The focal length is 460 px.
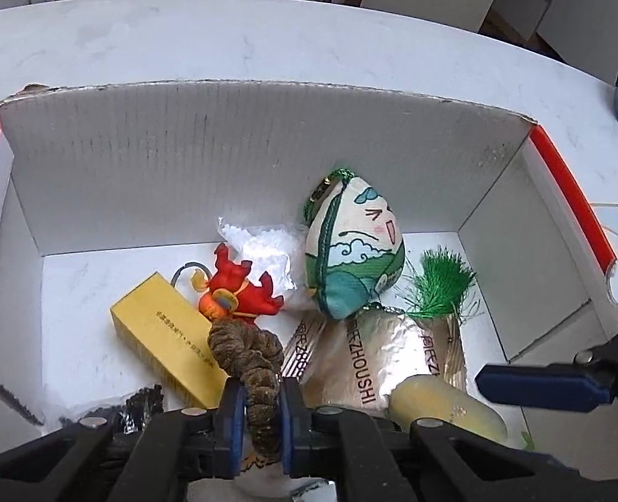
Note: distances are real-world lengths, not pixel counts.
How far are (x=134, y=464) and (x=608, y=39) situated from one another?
265.0cm

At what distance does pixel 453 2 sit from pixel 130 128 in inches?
53.76

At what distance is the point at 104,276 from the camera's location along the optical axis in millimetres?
232

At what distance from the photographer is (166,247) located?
0.822 feet

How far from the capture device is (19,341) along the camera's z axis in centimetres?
16.7

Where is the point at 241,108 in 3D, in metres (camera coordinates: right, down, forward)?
(-0.028, -0.062, 0.193)

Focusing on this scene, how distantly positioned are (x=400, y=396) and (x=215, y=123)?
14.0 cm

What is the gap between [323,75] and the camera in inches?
15.42

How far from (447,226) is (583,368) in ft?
0.560

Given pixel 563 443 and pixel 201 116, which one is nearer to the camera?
pixel 201 116

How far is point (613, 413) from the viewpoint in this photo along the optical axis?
0.605 ft

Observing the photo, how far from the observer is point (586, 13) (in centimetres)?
191.7

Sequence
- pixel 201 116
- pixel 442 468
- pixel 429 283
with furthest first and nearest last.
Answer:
pixel 429 283 > pixel 201 116 > pixel 442 468

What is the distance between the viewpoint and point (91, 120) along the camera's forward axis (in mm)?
172

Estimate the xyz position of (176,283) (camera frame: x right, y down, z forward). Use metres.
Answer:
(-0.071, 0.017, 0.241)

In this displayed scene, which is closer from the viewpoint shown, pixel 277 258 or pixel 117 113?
pixel 117 113

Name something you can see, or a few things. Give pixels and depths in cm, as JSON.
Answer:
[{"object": "pale yellow tube", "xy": [448, 405], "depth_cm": 16.9}, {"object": "yellow box", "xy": [168, 340], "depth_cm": 19.0}, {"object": "silver foil pouch", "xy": [377, 362], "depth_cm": 20.4}, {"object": "red toy", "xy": [236, 291], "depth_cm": 20.4}, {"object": "brown hair scrunchie", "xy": [248, 362], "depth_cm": 14.9}, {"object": "green plush dumpling", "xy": [355, 251], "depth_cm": 21.1}]

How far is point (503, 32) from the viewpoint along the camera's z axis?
8.378 ft
